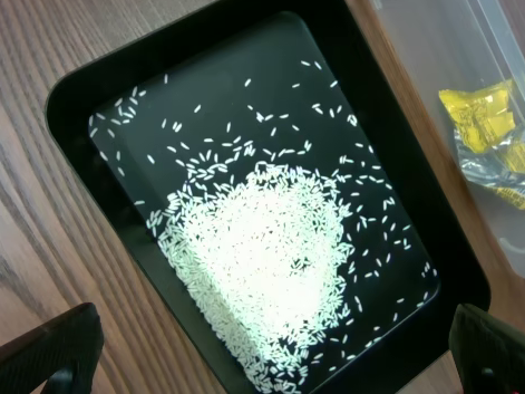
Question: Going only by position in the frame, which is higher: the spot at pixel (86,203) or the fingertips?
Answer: the spot at pixel (86,203)

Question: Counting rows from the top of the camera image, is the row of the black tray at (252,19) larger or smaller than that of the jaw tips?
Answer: smaller

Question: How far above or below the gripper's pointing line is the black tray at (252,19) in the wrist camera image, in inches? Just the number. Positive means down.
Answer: -2.8

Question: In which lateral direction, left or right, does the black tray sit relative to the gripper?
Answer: left

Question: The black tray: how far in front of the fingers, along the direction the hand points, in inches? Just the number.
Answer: 7.8

